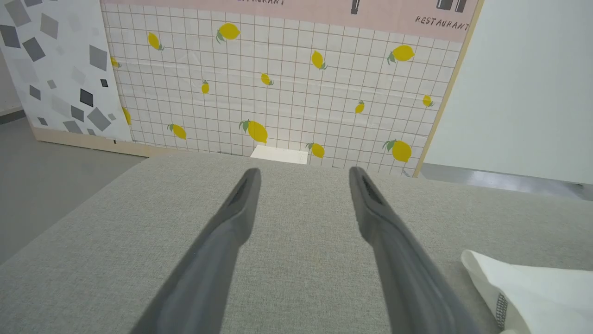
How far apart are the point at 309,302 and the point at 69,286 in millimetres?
216

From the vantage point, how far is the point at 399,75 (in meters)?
0.799

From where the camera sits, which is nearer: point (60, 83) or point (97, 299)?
point (97, 299)

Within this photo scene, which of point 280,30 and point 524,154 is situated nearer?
point 280,30

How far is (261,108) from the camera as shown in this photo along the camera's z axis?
90.9 centimetres

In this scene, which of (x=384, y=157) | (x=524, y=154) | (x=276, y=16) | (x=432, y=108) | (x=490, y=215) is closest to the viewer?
(x=490, y=215)

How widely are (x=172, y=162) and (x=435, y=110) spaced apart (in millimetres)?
881

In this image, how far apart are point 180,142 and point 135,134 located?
21.6cm

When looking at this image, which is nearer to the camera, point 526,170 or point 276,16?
point 276,16

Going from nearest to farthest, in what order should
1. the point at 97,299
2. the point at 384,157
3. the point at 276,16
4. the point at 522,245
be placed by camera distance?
the point at 97,299, the point at 522,245, the point at 276,16, the point at 384,157

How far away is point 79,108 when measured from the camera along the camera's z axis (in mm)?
984

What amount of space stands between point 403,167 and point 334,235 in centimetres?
81.1

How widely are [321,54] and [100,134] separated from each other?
1.065 meters

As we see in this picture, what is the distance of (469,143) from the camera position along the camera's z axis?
1.070m

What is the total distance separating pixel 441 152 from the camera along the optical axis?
3.636ft

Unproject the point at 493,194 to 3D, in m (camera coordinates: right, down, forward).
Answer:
(0.363, 0.065, 0.403)

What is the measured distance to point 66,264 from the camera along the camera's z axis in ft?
0.691

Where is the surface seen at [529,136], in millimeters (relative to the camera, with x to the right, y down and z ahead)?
(1109, -108, 1022)

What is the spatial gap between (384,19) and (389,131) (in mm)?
392

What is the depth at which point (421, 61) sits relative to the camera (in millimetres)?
771

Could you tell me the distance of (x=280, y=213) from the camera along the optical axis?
30.2cm

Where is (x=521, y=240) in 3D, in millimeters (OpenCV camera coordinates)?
(306, 110, 290)

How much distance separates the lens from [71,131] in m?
1.050
